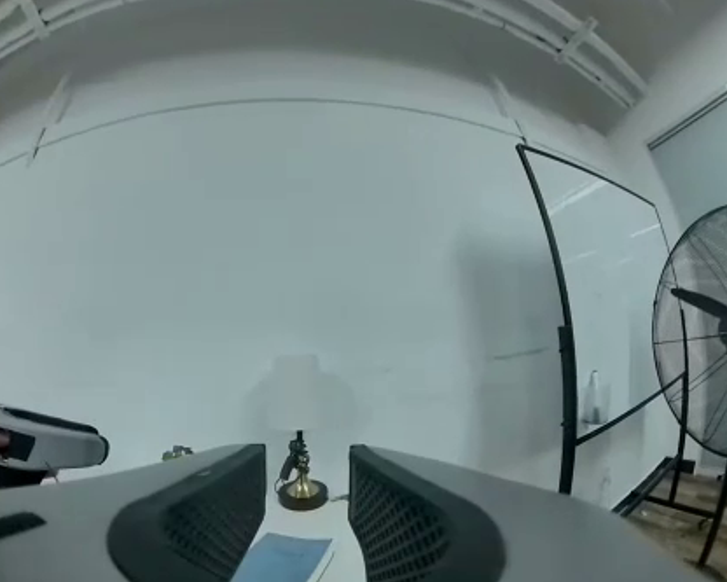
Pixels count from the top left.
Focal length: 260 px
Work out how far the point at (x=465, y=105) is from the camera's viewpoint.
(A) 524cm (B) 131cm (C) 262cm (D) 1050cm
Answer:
(B) 131cm
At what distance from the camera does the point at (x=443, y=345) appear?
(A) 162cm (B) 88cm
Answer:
(B) 88cm
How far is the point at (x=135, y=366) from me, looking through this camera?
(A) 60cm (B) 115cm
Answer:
(A) 60cm
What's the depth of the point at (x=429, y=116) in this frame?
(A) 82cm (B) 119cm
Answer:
(B) 119cm
